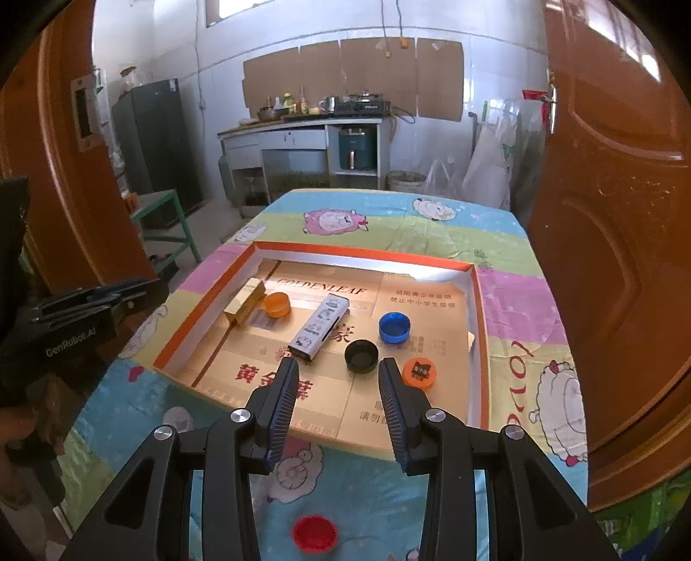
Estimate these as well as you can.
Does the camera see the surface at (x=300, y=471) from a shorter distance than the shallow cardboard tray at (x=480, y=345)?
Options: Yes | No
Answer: Yes
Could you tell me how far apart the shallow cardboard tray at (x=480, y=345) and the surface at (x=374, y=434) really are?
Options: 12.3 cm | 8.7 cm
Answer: 12.3 cm
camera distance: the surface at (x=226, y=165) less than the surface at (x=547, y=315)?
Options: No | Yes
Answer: No
